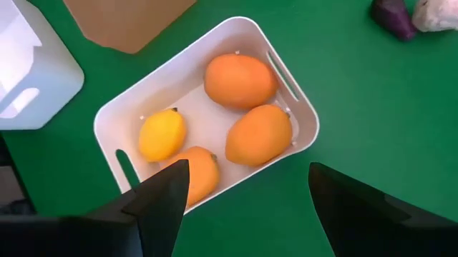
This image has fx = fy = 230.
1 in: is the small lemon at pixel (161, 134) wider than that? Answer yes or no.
Yes.
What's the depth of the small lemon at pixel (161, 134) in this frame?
It's roughly 10.2 in from the lens.
